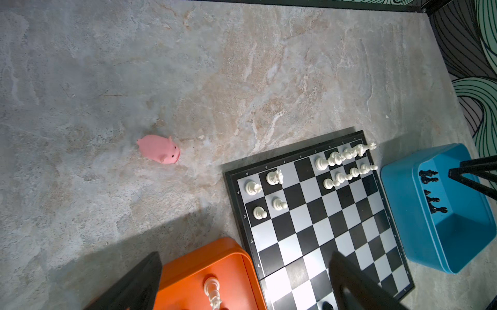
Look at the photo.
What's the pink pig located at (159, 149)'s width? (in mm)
29 millimeters.
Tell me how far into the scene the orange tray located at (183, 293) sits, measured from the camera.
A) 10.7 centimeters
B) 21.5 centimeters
B)
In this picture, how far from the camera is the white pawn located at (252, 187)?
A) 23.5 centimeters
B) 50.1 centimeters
A)
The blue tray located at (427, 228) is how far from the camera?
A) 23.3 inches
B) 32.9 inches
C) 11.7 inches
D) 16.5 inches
C)
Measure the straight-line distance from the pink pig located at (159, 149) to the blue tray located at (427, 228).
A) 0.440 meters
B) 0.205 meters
A)
